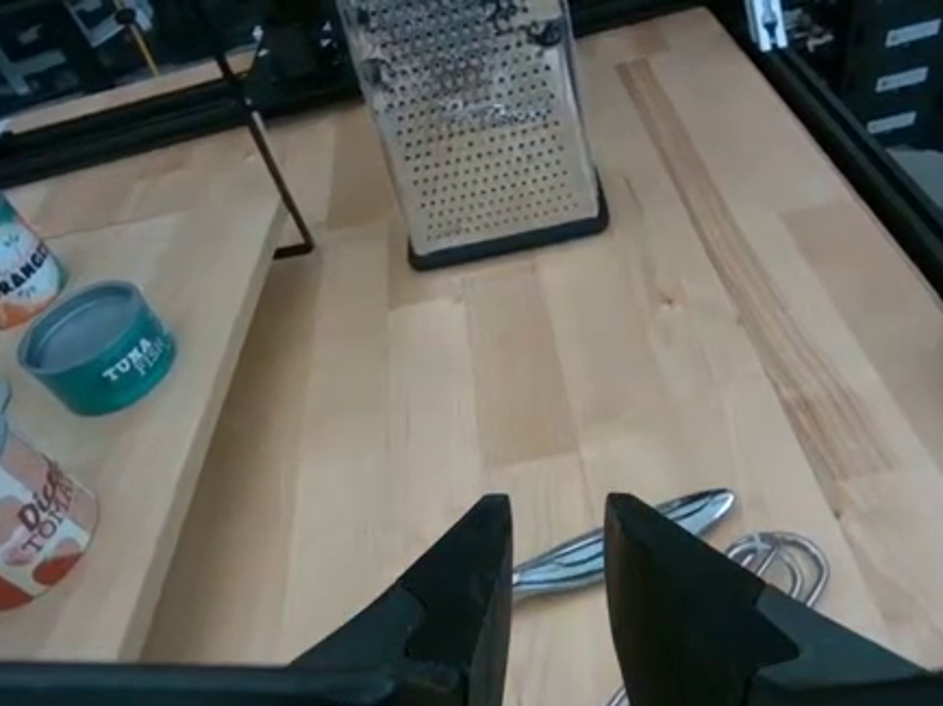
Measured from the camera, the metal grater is 359 millimetres away.
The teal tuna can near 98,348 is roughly 61 millimetres across.
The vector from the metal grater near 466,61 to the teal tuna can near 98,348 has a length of 233 millimetres.
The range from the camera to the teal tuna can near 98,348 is 341 millimetres.
